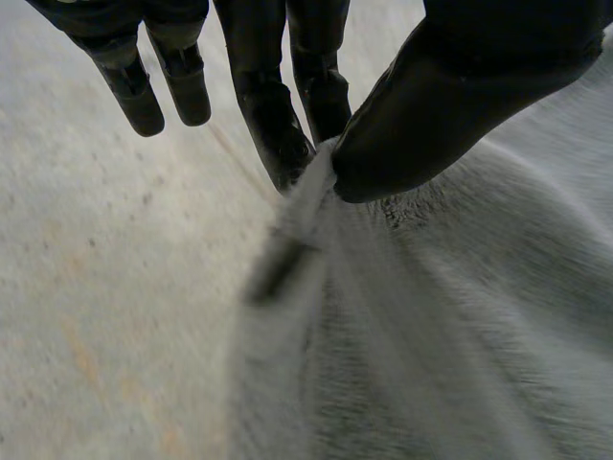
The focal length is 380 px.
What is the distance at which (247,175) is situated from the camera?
0.64 meters

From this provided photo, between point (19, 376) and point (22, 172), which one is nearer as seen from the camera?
point (19, 376)

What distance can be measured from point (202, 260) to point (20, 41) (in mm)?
544

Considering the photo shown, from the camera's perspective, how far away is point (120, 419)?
0.46 m

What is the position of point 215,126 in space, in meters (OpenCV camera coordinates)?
(-0.165, -0.190, 0.671)

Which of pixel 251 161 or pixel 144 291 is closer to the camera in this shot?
pixel 144 291

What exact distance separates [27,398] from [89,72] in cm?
54.4

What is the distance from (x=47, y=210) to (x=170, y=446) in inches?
15.10

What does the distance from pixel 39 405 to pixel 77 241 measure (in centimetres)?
21.9

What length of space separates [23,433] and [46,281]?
0.19 m

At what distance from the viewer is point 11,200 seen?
1.829 ft

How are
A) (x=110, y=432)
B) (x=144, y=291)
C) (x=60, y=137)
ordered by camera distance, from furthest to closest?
(x=60, y=137) > (x=144, y=291) > (x=110, y=432)

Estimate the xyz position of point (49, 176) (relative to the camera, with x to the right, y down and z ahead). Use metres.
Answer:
(-0.404, -0.088, 0.583)

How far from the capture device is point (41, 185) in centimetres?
57.5

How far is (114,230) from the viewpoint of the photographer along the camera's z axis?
0.56 metres

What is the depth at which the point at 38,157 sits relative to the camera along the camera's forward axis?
594 mm

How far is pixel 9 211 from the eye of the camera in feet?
1.81

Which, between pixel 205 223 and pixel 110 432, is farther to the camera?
pixel 205 223

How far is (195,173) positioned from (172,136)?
8.6cm

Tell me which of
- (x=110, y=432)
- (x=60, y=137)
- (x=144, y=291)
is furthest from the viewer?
(x=60, y=137)

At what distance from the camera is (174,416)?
0.47m

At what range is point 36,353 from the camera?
47.9 centimetres

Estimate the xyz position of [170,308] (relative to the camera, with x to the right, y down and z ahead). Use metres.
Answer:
(-0.193, 0.106, 0.529)
